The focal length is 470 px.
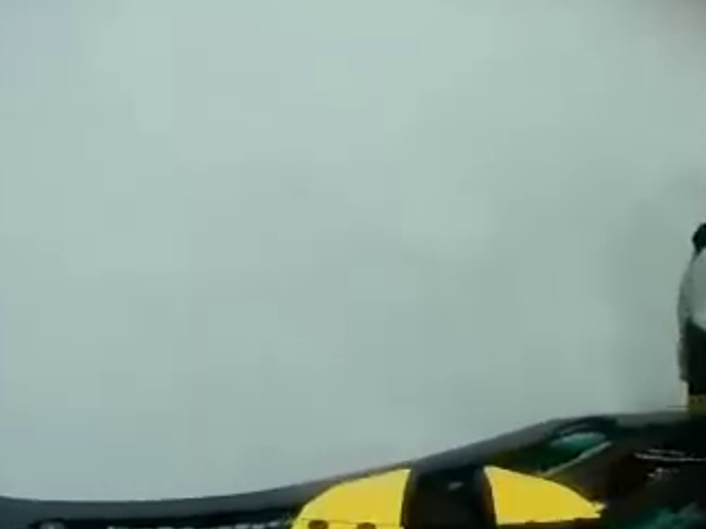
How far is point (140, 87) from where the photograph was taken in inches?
27.07

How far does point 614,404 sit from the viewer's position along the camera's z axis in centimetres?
74.9

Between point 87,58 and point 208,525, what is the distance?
749mm

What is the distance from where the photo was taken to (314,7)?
31.77 inches

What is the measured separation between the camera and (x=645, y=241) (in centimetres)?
85.7

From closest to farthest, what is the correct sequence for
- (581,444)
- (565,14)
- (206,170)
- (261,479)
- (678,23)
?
(581,444)
(261,479)
(206,170)
(565,14)
(678,23)

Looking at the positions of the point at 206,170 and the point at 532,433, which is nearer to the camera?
the point at 532,433

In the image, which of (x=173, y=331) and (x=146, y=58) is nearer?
(x=173, y=331)

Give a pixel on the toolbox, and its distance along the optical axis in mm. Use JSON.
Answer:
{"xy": [676, 501], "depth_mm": 191}

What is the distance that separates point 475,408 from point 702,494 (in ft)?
1.683

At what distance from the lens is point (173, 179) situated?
667 mm

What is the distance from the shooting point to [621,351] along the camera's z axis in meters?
0.779

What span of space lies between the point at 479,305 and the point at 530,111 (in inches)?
17.02

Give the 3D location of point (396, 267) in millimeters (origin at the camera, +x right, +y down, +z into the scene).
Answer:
(66, 5, 716)

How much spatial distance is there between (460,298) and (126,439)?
1.803 ft

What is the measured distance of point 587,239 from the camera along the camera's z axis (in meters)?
0.820

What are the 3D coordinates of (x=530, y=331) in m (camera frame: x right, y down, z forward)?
(0.297, 0.115, 0.744)

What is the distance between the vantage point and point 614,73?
0.973 m
